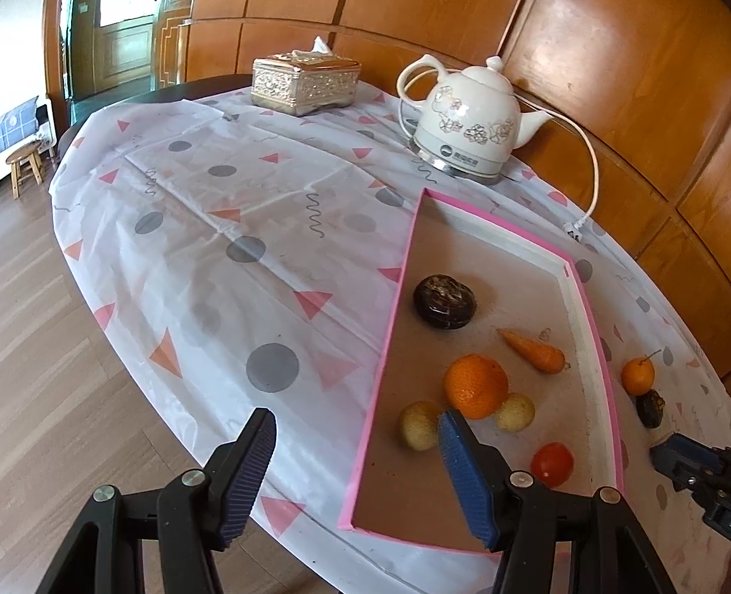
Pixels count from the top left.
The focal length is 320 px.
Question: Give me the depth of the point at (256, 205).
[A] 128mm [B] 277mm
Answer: [B]

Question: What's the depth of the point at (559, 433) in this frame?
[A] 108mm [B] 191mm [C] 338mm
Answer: [B]

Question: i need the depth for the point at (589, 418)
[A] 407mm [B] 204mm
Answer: [B]

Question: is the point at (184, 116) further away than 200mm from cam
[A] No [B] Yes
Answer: [B]

